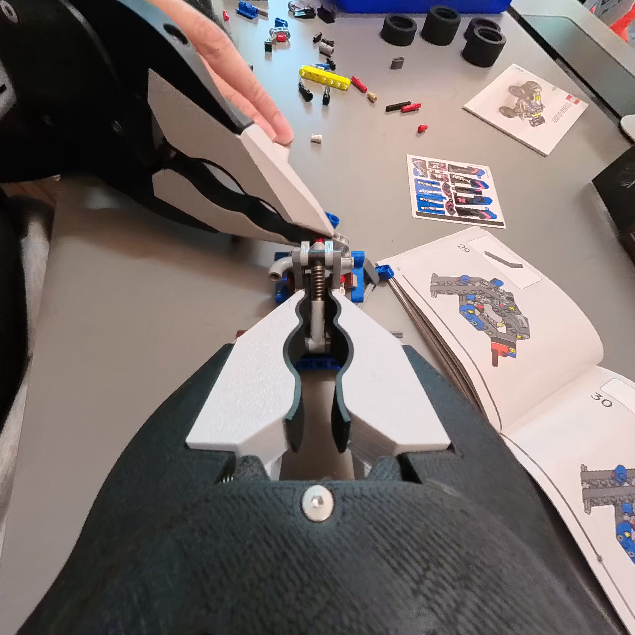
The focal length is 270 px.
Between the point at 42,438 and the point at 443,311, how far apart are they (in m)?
0.240

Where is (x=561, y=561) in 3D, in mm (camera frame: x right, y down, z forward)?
(42, 42, 46)

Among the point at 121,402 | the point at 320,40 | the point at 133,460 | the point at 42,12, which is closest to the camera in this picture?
the point at 133,460

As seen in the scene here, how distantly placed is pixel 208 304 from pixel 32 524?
0.132m

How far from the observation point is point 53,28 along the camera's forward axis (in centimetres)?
10.1

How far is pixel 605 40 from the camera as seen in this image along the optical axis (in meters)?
0.414

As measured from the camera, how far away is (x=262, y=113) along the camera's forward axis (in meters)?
0.144

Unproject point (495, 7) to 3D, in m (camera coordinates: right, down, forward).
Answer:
(0.265, -0.462, 0.398)

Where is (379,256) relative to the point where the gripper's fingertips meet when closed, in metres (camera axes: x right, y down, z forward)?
(0.048, -0.033, 0.055)

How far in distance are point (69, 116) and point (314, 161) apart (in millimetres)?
167

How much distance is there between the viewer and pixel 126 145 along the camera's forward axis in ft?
0.437

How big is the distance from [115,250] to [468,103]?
1.263ft

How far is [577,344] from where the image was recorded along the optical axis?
0.177 metres

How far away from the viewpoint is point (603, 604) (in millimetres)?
136

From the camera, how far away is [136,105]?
0.119 meters

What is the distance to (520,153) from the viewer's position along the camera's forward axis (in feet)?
0.913

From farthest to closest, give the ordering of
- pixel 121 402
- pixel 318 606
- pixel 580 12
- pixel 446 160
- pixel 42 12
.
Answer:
pixel 580 12, pixel 446 160, pixel 121 402, pixel 42 12, pixel 318 606

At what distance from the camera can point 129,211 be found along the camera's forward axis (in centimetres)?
19.8

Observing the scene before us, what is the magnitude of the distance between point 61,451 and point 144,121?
0.556 feet

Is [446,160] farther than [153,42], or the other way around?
[446,160]

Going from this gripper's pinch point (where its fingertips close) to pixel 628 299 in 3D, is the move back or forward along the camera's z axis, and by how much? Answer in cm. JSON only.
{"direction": "forward", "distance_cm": 6.4}

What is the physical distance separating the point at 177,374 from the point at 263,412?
4.37 inches

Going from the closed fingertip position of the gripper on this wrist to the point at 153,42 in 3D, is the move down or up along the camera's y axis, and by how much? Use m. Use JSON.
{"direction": "up", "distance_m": 0.088}

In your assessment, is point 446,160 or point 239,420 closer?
point 239,420

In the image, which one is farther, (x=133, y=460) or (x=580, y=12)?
(x=580, y=12)

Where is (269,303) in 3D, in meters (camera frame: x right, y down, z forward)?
(-0.033, -0.010, 0.182)

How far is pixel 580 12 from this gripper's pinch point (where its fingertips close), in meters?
0.724
